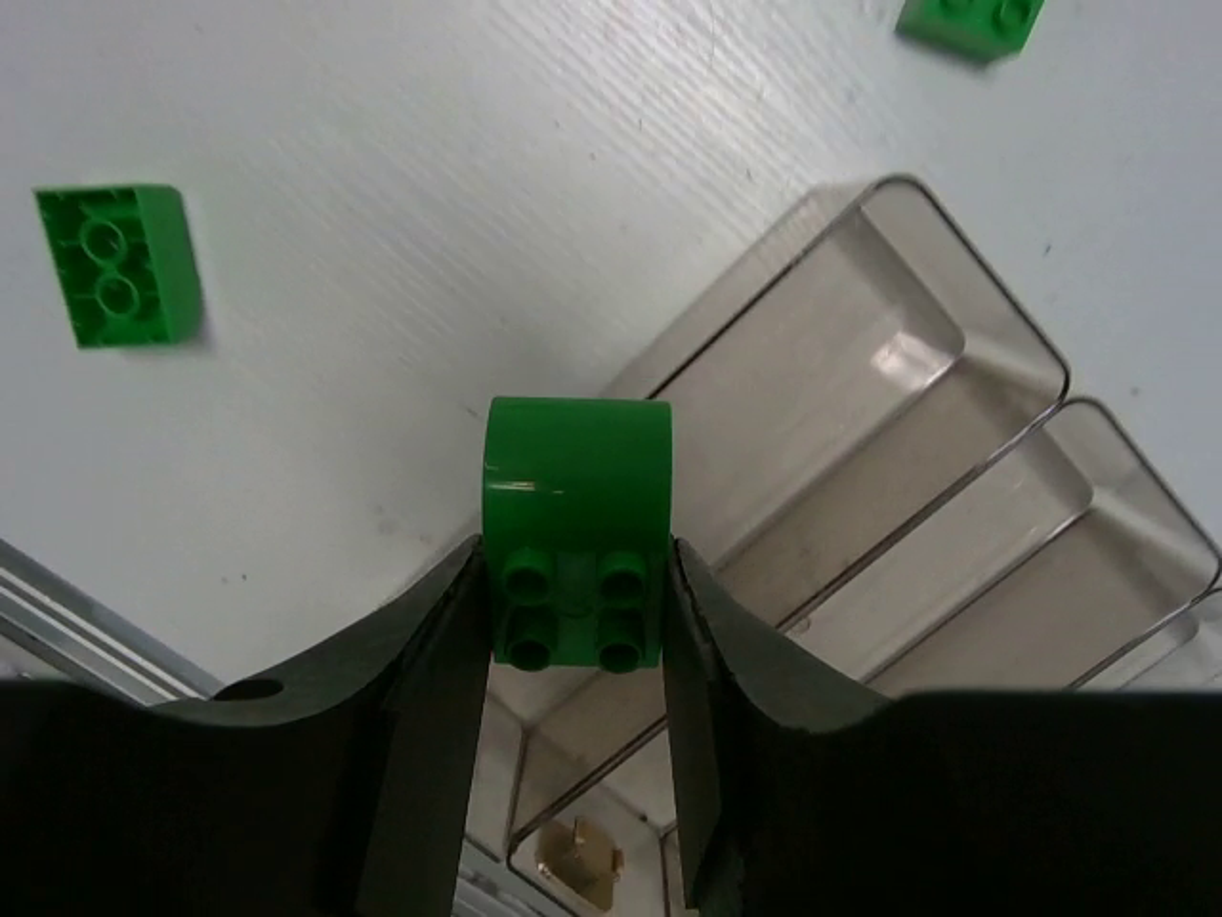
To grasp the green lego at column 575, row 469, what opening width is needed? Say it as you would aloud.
thirty-one millimetres

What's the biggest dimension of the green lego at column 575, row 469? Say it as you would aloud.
forty-eight millimetres

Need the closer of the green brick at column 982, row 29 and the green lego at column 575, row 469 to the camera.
the green lego

